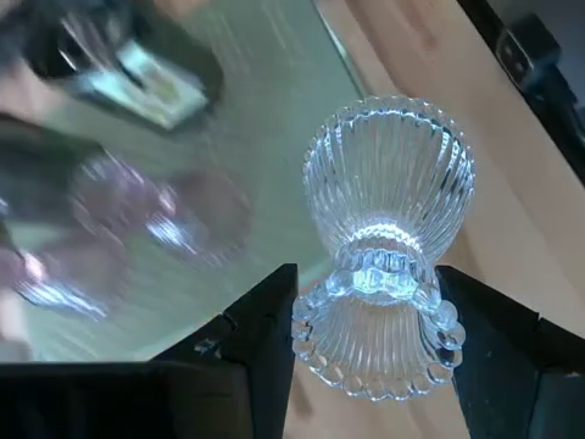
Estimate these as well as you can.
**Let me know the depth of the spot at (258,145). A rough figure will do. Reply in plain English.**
Roughly 281 mm from the viewpoint.

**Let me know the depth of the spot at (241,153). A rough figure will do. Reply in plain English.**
Roughly 285 mm from the viewpoint.

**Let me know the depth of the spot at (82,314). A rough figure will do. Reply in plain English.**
Roughly 319 mm from the viewpoint.

